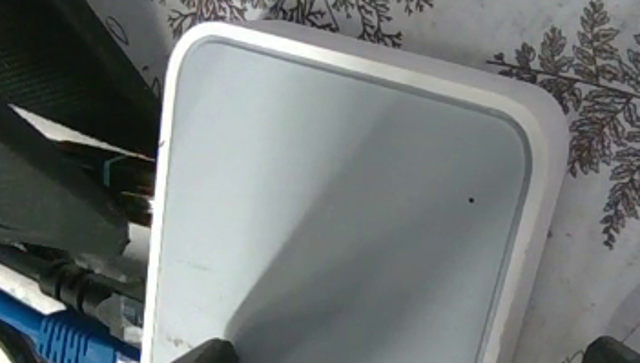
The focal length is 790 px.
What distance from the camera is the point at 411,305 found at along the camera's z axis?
0.436ft

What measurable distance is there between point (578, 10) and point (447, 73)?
0.030 metres

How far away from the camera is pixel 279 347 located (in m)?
0.146

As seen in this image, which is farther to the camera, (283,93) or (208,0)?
(208,0)

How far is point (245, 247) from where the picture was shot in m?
0.145

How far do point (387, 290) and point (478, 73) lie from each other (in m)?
0.040

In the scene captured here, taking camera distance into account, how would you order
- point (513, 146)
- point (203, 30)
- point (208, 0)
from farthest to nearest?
point (208, 0) > point (203, 30) > point (513, 146)

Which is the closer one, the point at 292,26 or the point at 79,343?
the point at 292,26

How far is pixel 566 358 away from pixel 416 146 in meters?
0.055

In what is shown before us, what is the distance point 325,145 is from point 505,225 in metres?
0.033

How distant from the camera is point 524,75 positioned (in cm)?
14.3

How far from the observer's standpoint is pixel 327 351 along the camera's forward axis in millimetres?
142

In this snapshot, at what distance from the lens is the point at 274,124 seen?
138mm

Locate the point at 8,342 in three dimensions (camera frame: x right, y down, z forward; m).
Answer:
(-0.079, 0.041, 0.207)

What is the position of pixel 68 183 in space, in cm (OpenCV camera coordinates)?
(-4.4, 0.1, 14.7)

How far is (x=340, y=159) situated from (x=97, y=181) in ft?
0.196

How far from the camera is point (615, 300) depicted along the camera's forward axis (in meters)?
0.141

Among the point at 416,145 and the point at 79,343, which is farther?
the point at 79,343

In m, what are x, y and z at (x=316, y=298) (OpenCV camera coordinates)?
(0.000, 0.021, 0.141)

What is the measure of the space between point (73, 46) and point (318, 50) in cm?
5.4

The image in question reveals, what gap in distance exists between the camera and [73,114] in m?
0.171

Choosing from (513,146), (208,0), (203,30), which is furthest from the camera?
(208,0)

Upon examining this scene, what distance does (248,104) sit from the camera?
14.0cm
